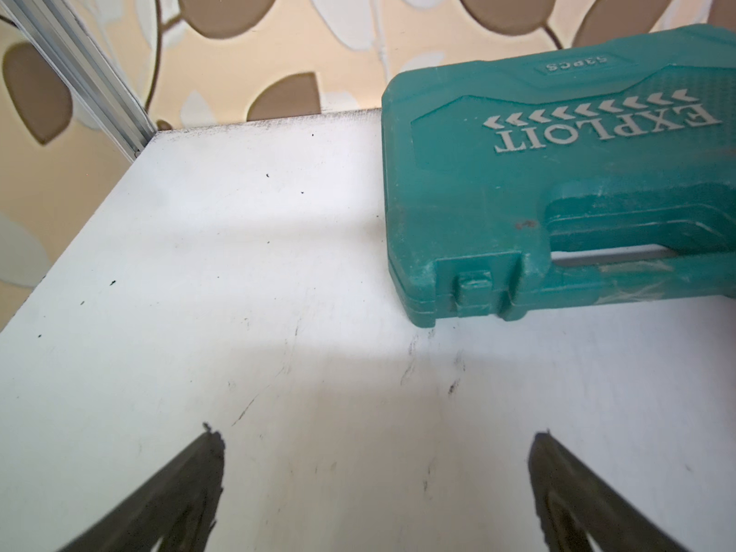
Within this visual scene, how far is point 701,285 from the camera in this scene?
0.442ft

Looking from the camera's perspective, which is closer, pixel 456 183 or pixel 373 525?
pixel 373 525

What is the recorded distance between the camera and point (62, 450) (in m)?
0.172

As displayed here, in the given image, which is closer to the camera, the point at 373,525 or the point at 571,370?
the point at 373,525

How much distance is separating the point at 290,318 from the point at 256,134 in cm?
22.3

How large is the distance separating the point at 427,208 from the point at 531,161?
0.209 feet

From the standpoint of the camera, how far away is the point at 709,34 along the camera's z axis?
0.198 metres

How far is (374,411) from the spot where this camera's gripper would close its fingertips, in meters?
0.064

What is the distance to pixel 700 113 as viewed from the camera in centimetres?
16.2

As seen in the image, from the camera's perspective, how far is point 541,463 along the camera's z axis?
0.086 m

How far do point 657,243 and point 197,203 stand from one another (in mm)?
336

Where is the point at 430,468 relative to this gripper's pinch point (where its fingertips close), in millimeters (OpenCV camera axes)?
(26, 32, 45)

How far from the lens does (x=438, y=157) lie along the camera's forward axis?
0.176 meters

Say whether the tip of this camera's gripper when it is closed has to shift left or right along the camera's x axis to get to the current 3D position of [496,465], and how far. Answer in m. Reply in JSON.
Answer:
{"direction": "right", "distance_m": 0.055}

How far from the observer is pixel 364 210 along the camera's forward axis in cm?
24.1

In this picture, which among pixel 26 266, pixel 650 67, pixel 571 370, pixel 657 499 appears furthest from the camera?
pixel 26 266

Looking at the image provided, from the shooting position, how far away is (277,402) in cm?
16.8

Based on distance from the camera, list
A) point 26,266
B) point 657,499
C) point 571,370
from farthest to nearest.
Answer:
1. point 26,266
2. point 571,370
3. point 657,499

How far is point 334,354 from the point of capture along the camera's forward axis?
178mm

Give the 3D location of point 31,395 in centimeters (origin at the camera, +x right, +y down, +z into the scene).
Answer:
(-20.7, 6.9, 19.5)

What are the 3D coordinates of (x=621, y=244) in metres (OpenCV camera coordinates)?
(0.145, -0.017, 0.171)

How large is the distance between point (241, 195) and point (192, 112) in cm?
18.7

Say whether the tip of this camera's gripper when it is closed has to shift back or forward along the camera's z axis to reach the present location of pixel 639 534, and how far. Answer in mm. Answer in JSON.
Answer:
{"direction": "back", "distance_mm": 38}

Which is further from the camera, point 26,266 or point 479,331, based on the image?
point 26,266

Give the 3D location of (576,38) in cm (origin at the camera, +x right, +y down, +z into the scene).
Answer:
(20.6, -21.9, 29.7)

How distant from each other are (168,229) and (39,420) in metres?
0.141

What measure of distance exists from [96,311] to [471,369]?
0.258m
